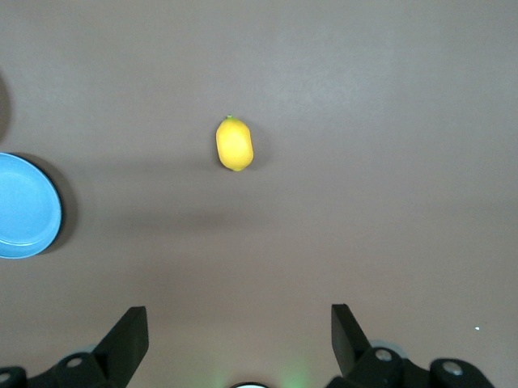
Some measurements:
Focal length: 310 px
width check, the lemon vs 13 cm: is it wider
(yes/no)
no

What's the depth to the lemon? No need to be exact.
Depth: 50 cm.

